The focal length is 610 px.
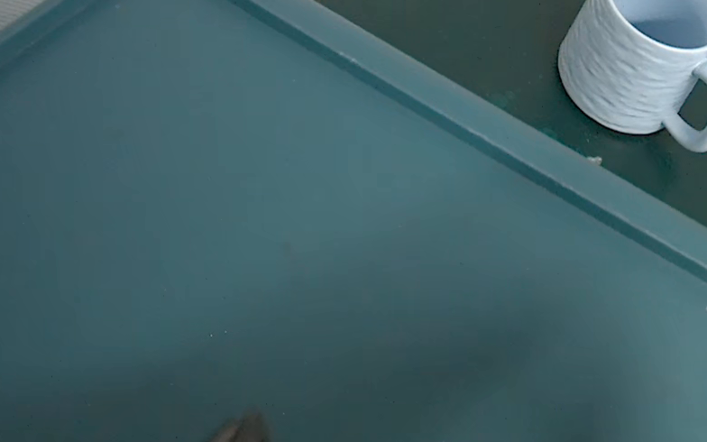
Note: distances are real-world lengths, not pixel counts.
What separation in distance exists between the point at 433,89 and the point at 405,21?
31.0cm

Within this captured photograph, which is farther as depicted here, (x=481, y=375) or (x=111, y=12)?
(x=111, y=12)

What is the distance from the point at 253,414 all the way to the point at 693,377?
80 millimetres

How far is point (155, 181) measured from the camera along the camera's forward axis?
132mm

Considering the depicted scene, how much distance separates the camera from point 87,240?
12.6cm

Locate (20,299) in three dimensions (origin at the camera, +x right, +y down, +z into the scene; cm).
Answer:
(-5.1, 1.0, 12.0)

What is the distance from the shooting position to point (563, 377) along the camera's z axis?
0.371 feet

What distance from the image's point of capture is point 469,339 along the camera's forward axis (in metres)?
0.117

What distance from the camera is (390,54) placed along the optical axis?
14.2 cm

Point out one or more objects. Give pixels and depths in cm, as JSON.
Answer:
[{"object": "light blue mug", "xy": [649, 54], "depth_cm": 33.3}]

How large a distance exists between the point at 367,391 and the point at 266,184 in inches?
1.74

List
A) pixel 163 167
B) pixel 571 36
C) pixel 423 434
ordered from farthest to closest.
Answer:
1. pixel 571 36
2. pixel 163 167
3. pixel 423 434

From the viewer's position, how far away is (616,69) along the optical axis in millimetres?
353

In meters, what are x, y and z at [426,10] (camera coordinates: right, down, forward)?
(0.053, -0.144, 0.433)

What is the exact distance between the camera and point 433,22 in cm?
42.8

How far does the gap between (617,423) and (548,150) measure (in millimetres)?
54

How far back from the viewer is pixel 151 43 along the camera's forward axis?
147mm

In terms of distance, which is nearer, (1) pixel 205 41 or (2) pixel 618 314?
(2) pixel 618 314
